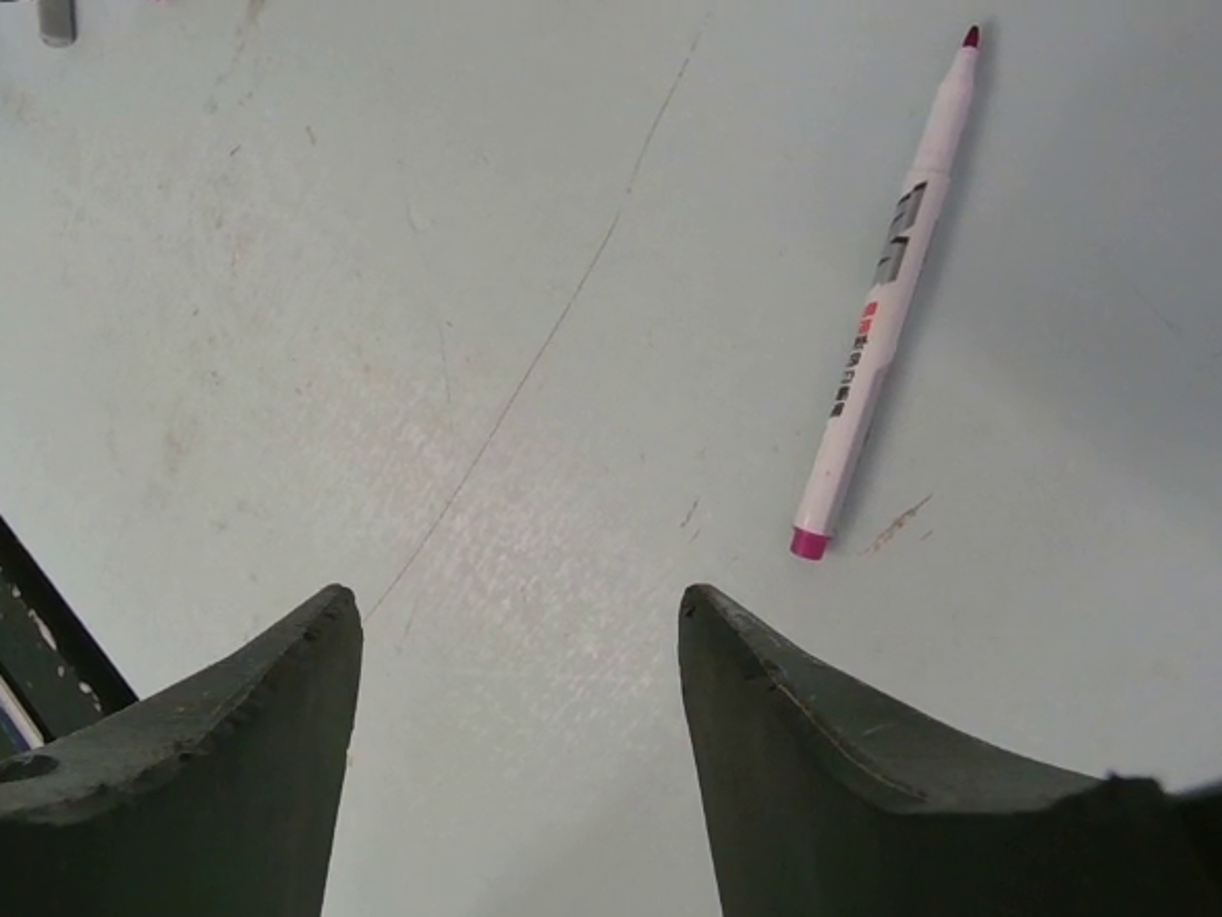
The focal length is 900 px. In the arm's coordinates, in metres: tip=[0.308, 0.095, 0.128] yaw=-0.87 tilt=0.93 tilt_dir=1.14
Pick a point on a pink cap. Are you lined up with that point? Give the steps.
Pink cap: at (808, 544)
Going straight down, the gripper lands at: (730, 534)
Gap right in the picture ≈ 0.024 m
Gap up in the picture ≈ -0.002 m
Picture right, in the arm's axes = (cos(yaw), sin(yaw)) = (cos(-0.87), sin(-0.87)) = (0.645, -0.764)
Picture up, in the arm's axes = (-sin(yaw), cos(yaw)) = (0.764, 0.645)
Move = gap right × picture right + gap up × picture up = 0.024 × (0.645, -0.764) + (-0.002) × (0.764, 0.645) = (0.014, -0.020) m
Target = tip + move = (0.308, 0.095) + (0.014, -0.020) = (0.322, 0.075) m
Distance to move = √(0.014² + (-0.020)²) = 0.024 m
Lined up (within 0.02 m)? 0.024 ≥ 0.02, so no
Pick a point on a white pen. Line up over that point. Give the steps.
White pen: at (930, 175)
Going straight down, the gripper lands at: (730, 534)
Gap right in the picture ≈ 0.052 m
Gap up in the picture ≈ 0.090 m
Picture right, in the arm's axes = (cos(yaw), sin(yaw)) = (cos(-0.87), sin(-0.87)) = (0.645, -0.764)
Picture up, in the arm's axes = (-sin(yaw), cos(yaw)) = (0.764, 0.645)
Move = gap right × picture right + gap up × picture up = 0.052 × (0.645, -0.764) + 0.090 × (0.764, 0.645) = (0.102, 0.018) m
Target = tip + move = (0.308, 0.095) + (0.102, 0.018) = (0.410, 0.113) m
Distance to move = √(0.102² + 0.018²) = 0.104 m
Lined up before moving (within 0.02 m)? 0.104 ≥ 0.02, so no
